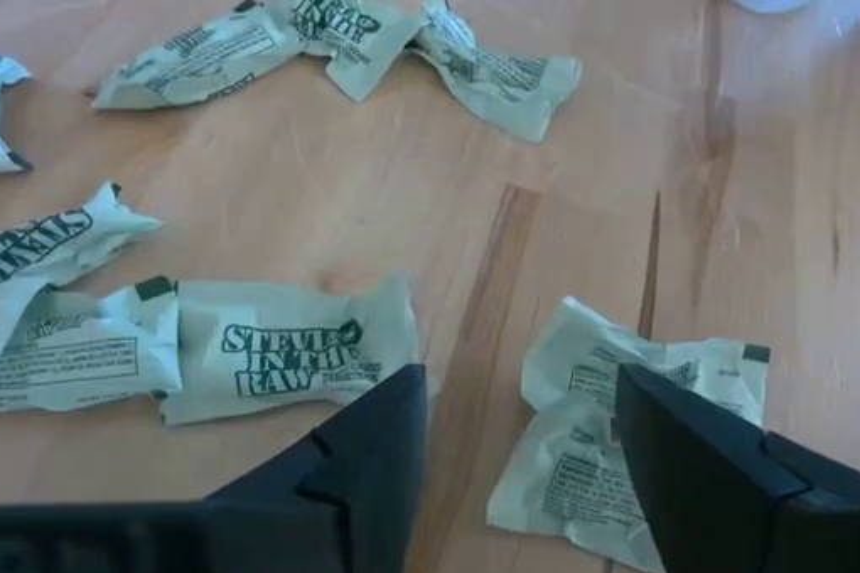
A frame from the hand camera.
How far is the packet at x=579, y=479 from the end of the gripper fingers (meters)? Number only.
0.020
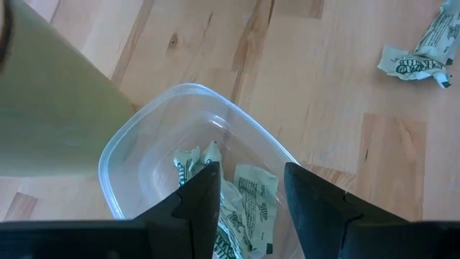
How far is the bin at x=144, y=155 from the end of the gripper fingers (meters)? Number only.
0.113
